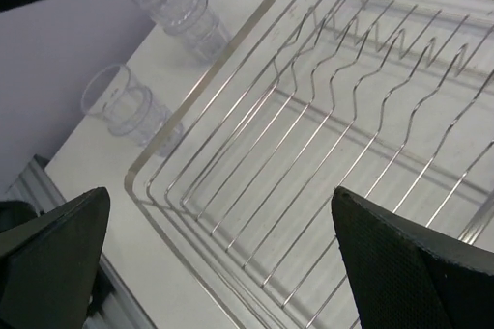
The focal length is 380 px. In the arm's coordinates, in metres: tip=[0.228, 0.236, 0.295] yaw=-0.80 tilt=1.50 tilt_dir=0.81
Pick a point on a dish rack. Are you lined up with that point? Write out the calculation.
Dish rack: pixel (371, 78)
Spot straight below the gripper: (375, 311)
Offset right in the image ≈ 0.055 m
Offset up in the image ≈ 0.255 m
Image right, in the arm's axes = (cos(yaw), sin(yaw)) = (cos(-0.80), sin(-0.80)) = (0.697, -0.717)
Image up, in the arm's axes = (-sin(yaw), cos(yaw)) = (0.717, 0.697)
Move = offset right × image right + offset up × image up = 0.055 × (0.697, -0.717) + 0.255 × (0.717, 0.697) = (0.221, 0.138) m
New position = tip + move = (0.228, 0.236) + (0.221, 0.138) = (0.449, 0.374) m
Length of the move = √(0.221² + 0.138²) = 0.261 m
Lined up (within 0.02 m)? 0.261 ≥ 0.02, so no
